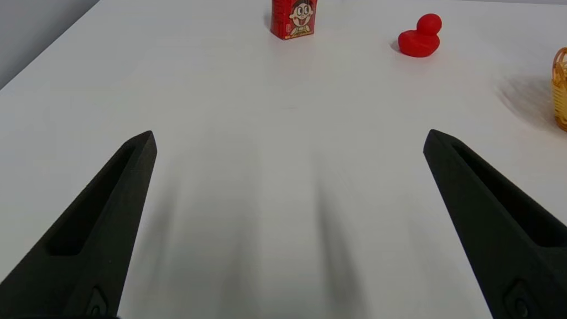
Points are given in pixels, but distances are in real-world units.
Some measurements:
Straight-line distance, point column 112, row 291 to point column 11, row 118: 29.4 cm.
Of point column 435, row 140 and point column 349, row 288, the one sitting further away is point column 349, row 288.
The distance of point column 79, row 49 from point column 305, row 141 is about 28.9 cm.
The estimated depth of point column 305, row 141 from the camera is 29.3 cm.
